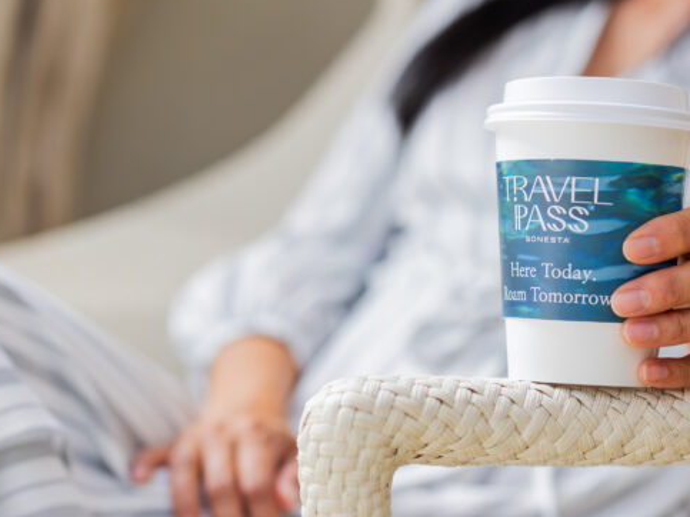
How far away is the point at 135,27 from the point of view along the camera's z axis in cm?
214

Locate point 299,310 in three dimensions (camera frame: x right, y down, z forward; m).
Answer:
(-0.04, 0.04, 1.00)

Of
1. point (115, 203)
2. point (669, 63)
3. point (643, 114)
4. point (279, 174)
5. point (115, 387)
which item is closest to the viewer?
point (643, 114)

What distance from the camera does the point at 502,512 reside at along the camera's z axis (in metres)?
0.77

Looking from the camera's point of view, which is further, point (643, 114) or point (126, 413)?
point (126, 413)

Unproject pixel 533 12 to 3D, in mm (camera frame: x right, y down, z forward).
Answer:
(172, -225, 1118)

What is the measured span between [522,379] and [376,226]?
589 mm

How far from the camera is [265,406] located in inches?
34.3

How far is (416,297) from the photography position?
38.1 inches

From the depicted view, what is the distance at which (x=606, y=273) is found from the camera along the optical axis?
480 mm

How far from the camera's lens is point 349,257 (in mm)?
1068

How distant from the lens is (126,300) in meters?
1.13

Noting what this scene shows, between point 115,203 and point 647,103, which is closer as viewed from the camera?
point 647,103

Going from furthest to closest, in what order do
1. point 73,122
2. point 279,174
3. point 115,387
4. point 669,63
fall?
point 73,122
point 279,174
point 669,63
point 115,387

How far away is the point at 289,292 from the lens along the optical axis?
3.31ft

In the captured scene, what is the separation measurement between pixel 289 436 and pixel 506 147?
377mm

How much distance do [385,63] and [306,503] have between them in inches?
33.1

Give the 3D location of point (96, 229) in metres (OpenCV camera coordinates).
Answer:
(-0.25, -0.03, 1.27)

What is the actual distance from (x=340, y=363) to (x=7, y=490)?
0.33 metres

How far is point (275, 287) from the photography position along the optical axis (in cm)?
100

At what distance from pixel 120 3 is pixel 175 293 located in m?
0.82

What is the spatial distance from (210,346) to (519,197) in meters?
0.51

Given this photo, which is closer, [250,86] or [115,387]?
[115,387]
